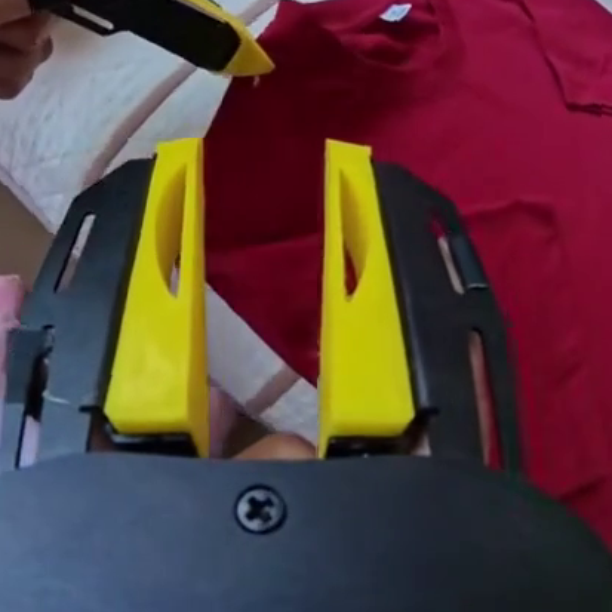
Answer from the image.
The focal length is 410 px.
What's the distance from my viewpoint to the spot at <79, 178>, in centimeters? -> I'd estimate 27.6 cm.
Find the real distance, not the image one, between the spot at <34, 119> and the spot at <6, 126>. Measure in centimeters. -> It's about 3.8 cm.
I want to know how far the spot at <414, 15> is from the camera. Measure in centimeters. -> Estimated at 29.7 cm.
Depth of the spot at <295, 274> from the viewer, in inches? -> Approximately 9.9 in.
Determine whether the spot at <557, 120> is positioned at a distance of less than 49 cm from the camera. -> yep
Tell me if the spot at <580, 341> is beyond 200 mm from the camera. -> yep
